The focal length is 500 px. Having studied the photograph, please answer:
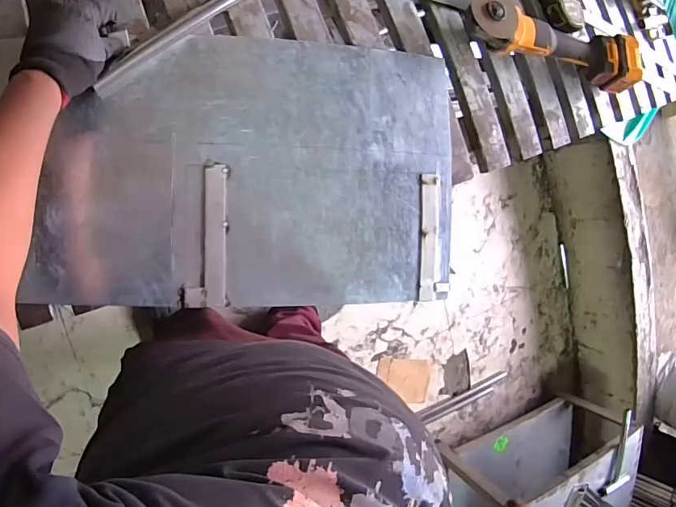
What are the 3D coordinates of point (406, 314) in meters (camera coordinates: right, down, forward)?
(0.235, 0.203, 1.668)

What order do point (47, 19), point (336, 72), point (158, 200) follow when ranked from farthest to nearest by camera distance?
point (336, 72)
point (158, 200)
point (47, 19)

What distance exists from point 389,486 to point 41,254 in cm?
47.7

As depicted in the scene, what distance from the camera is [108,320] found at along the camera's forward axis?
4.361 ft

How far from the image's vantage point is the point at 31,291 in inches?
20.76

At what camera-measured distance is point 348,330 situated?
5.215ft

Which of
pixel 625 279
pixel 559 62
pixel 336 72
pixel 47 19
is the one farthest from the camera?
pixel 625 279

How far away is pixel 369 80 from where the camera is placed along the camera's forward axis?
650 millimetres

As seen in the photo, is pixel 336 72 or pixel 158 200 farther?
pixel 336 72

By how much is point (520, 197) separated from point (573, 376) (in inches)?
32.27

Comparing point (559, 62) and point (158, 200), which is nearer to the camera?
point (158, 200)

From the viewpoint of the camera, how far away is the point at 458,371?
1766 mm

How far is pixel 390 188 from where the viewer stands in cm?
67.5

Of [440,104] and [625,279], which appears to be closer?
[440,104]

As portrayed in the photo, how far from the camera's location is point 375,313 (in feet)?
5.311

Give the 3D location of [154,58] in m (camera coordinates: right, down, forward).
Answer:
(-0.220, -0.245, 0.556)

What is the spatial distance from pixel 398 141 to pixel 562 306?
158.1cm

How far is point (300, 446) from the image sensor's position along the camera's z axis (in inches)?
13.80

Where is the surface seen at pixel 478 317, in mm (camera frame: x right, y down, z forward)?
(527, 234, 1779)

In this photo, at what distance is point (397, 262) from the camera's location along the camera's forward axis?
26.87 inches

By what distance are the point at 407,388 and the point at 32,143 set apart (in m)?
1.543

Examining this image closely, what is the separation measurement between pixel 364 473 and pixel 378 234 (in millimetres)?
375

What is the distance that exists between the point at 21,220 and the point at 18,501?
0.907 ft
